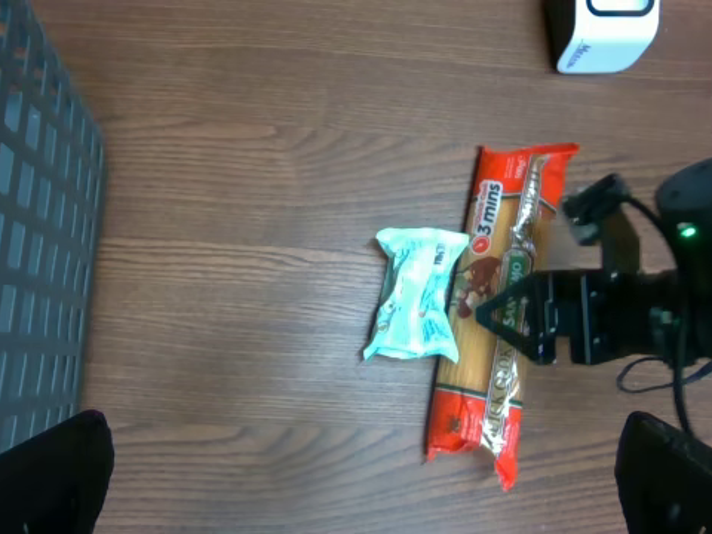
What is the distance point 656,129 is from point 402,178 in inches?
11.41

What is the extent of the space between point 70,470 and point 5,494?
0.047 ft

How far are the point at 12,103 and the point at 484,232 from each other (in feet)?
1.19

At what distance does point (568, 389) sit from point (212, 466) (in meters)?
0.33

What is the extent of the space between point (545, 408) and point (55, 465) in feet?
1.44

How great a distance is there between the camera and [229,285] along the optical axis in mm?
445

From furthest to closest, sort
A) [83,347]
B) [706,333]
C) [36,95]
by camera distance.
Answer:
[83,347], [36,95], [706,333]

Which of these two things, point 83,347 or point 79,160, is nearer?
point 79,160

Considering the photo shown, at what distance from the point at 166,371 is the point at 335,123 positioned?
28.6 cm

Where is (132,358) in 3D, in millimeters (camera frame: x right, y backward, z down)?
(-197, -425, 81)

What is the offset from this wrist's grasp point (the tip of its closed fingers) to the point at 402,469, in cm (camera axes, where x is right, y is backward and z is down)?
(4.2, -32.7, 14.4)

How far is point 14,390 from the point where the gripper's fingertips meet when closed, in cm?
29.1

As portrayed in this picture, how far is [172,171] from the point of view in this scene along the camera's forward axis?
46.3cm

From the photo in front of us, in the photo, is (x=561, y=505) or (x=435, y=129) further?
(x=435, y=129)

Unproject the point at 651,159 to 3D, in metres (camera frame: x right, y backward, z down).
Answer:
(0.317, -0.510, -0.115)

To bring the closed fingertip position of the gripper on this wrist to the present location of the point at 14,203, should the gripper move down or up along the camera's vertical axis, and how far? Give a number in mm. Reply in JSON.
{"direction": "up", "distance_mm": 71}

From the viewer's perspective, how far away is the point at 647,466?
0.08 meters

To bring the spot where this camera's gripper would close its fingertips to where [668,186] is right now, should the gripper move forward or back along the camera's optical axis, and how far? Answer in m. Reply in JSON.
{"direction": "forward", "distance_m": 0.178}

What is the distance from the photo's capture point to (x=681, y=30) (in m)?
0.55

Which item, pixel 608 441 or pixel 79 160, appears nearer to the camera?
pixel 79 160

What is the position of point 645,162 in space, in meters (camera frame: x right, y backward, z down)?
(0.310, -0.509, -0.112)

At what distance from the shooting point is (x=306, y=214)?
1.525 ft

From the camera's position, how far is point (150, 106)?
476 mm

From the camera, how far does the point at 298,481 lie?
1.358 ft

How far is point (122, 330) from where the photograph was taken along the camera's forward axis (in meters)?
0.43

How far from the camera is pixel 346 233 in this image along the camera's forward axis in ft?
1.52

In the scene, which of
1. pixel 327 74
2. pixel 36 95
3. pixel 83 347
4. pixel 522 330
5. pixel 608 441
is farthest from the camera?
pixel 327 74
